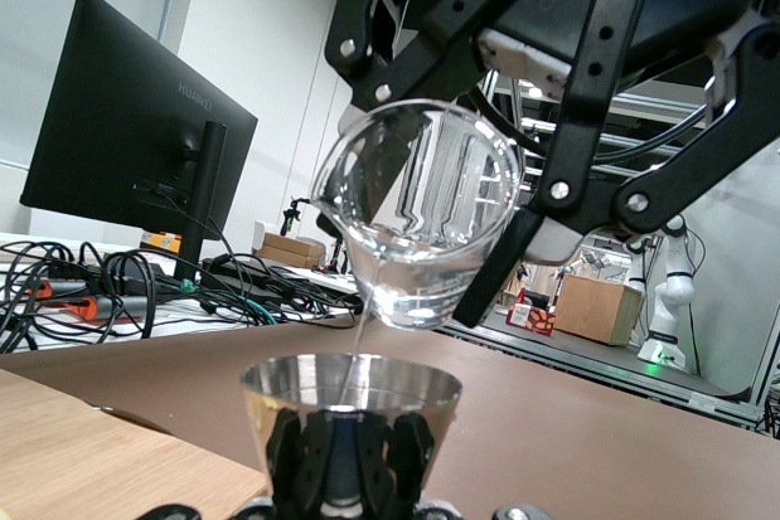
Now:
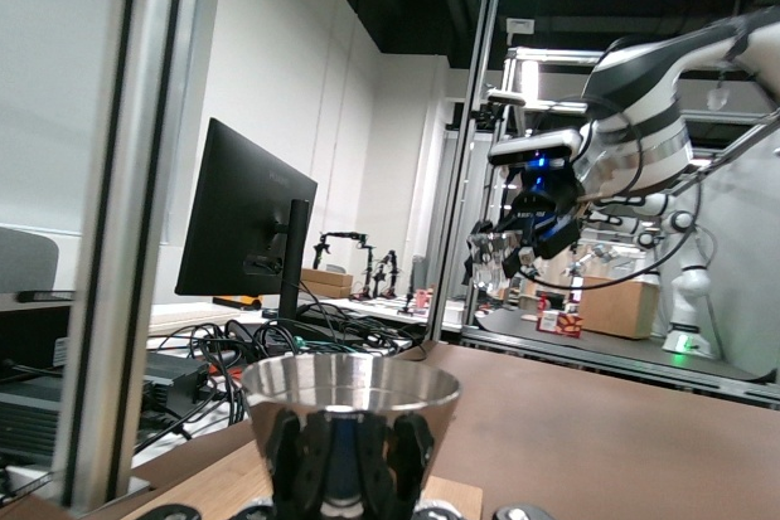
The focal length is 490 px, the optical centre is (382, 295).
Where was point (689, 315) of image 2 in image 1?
[669, 324]
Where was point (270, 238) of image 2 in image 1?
[178, 166]
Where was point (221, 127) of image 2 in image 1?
[96, 0]
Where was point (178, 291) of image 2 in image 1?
[24, 202]
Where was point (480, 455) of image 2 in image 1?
hidden
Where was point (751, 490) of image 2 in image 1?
[692, 518]
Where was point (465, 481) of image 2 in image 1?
hidden
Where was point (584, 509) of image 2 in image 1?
out of view
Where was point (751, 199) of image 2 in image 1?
[748, 208]
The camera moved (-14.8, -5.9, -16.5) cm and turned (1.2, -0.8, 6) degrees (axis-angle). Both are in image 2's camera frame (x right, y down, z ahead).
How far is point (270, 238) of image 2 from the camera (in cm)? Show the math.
In image 1: (178, 166)
Lens distortion: small
Corrected for the turn = (178, 166) rotated by (-1.2, 0.8, -6) degrees = (175, 199)
Disparity in x = 175 - 270 = -95 px
Pixels from centre = 175 - 382 = -207 px
Depth = (focal length × move right - pixels from centre × move ahead) / disparity = (490 × (-14.8) - (-207) × (-16.5)) / (-95) = (-7252 - 3415.5) / (-95) = -10667.5 / (-95) = 112.3 cm
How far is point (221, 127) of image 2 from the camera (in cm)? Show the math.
In image 1: (96, 0)
Lens distortion: small
Corrected for the turn = (96, 0) rotated by (-1.2, 0.8, -6) degrees = (80, 47)
Disparity in x = 80 - 221 = -141 px
Pixels from centre = 80 - 382 = -302 px
Depth = (focal length × move right - pixels from centre × move ahead) / disparity = (490 × (-14.8) - (-302) × (-16.5)) / (-141) = (-7252 - 4983) / (-141) = -12235 / (-141) = 86.8 cm
